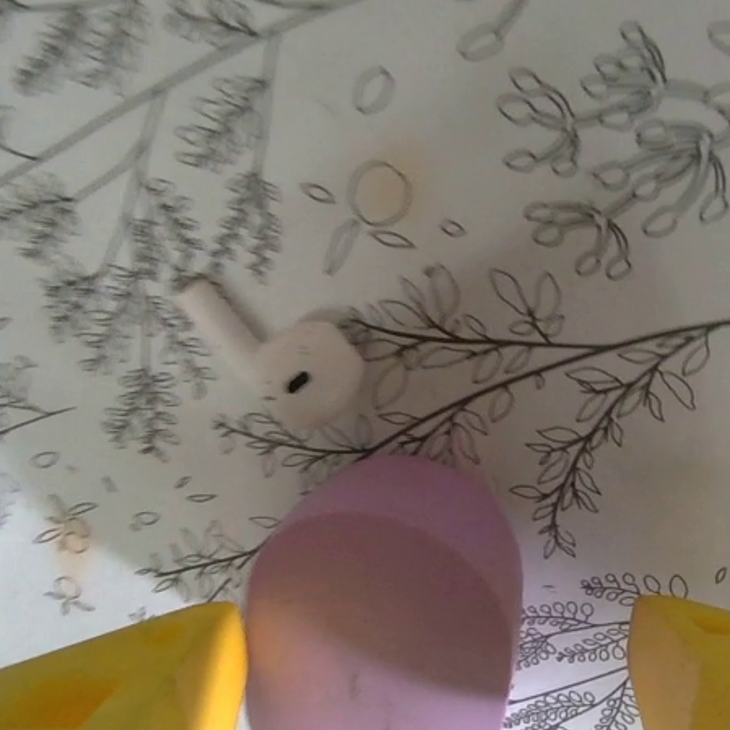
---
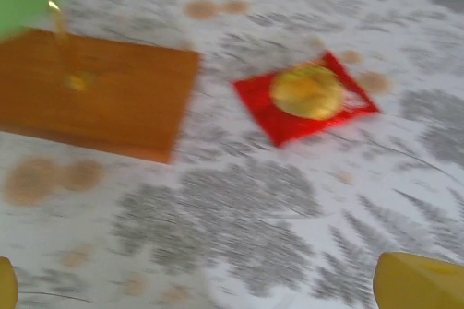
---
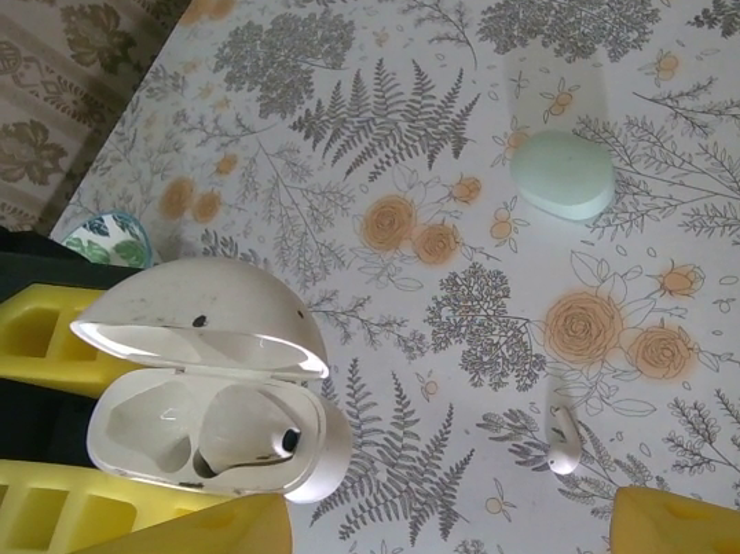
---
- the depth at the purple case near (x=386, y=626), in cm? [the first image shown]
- 8.5 cm.
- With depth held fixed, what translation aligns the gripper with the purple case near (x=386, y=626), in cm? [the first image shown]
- 0.7 cm to the left, then 0.7 cm up.
